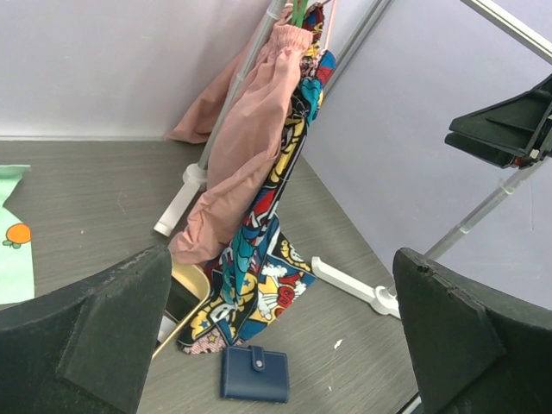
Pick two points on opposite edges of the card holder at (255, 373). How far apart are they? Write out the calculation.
True span ≈ 10.6 cm
Edges: (221, 371), (288, 375)
Span in the image = √((288 − 221)² + (375 − 371)²) = 67 px
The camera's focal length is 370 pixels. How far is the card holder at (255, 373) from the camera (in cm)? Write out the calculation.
Depth = focal length × true span ÷ span in the image = 370 × 10.6 ÷ 67 = 58.5 cm
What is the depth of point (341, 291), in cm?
79.5
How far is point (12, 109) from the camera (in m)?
0.615
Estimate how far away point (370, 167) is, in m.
0.953
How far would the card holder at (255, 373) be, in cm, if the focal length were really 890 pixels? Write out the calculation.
Depth = focal length × true span ÷ span in the image = 890 × 10.6 ÷ 67 = 140.8 cm
